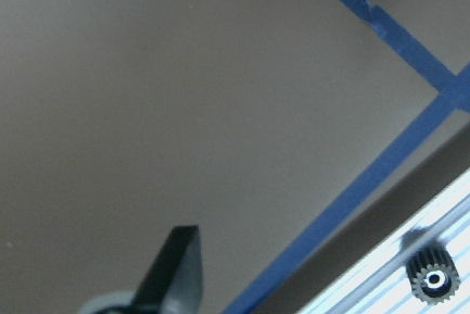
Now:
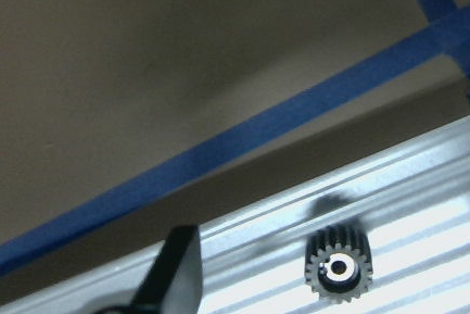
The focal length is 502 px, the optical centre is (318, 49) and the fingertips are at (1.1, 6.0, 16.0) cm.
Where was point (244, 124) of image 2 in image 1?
[334, 202]
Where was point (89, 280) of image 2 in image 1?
out of view
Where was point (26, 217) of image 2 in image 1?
out of view
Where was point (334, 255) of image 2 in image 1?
[429, 273]
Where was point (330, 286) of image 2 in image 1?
[432, 293]
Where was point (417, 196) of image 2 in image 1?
out of view
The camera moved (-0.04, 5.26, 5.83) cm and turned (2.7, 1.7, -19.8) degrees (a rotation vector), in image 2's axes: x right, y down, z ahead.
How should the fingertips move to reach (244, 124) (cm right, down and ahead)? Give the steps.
Match in image 1: (334, 202)
Lens distortion: small
Corrected for the turn = (334, 202) rotated by (-2.7, -1.7, 19.8) degrees = (262, 222)
Disparity in y = 222 - 124 = 98 px
Pixels from centre = 222 - 49 = 173 px
Depth = (focal length * move down - pixels from centre * move ahead) / disparity = (502 * 5.26 - 173 * 5.83) / 98 = (2640.52 - 1008.59) / 98 = 1631.93 / 98 = 16.7 cm
Right of the camera = (x - centre x) * depth / focal length = (244 - 318) * 16.7 / 502 = -2.5 cm
Down from the camera = (y - centre y) * depth / focal length = (124 - 49) * 16.7 / 502 = 2.5 cm
Offset = (right, down, depth) - fingertips = (-2.5, 2.5, 16.7) - (1.1, 6.0, 16.0) = (-3.6, -3.5, 0.7) cm
Would the fingertips close on that exact spot? no
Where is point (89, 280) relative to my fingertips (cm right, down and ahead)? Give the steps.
Match in image 1: out of view, so can't triangulate
Depth by eye ≈ 16.9 cm
Right of the camera = (x - centre x) * depth / focal length = (89 - 318) * 16.9 / 502 = -7.7 cm
Down from the camera = (y - centre y) * depth / focal length = (280 - 49) * 16.9 / 502 = 7.8 cm
Offset = (right, down, depth) - fingertips = (-7.7, 7.8, 16.9) - (1.1, 6.0, 16.0) = (-8.8, 1.8, 0.9) cm
Would the fingertips close on that exact spot? no
